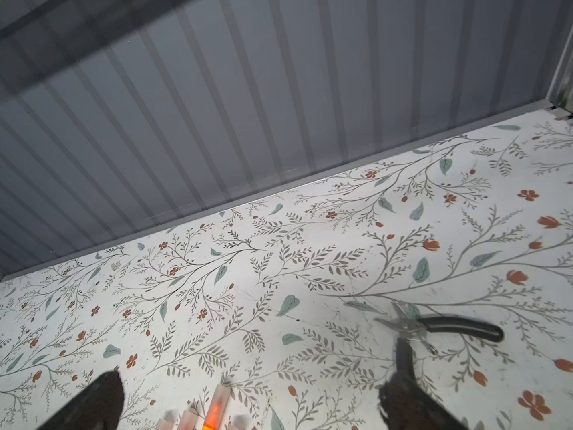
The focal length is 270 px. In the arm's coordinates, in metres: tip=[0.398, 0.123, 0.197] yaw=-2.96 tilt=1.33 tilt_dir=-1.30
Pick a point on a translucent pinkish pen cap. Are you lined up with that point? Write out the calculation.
Translucent pinkish pen cap: at (185, 427)
Going straight down, the gripper lands: below the picture
Offset right in the picture ≈ -0.135 m
Offset up in the picture ≈ 0.045 m
Picture right, in the arm's axes = (cos(yaw), sin(yaw)) = (cos(-2.96), sin(-2.96)) = (-0.984, -0.181)
Picture up, in the arm's axes = (-sin(yaw), cos(yaw)) = (0.181, -0.984)
Move = offset right × picture right + offset up × picture up = -0.135 × (-0.984, -0.181) + 0.045 × (0.181, -0.984) = (0.141, -0.020) m
New position = tip + move = (0.398, 0.123) + (0.141, -0.020) = (0.539, 0.103) m
Length of the move = √(0.141² + (-0.020)²) = 0.142 m
Lined up (within 0.02 m)? 0.142 ≥ 0.02, so no
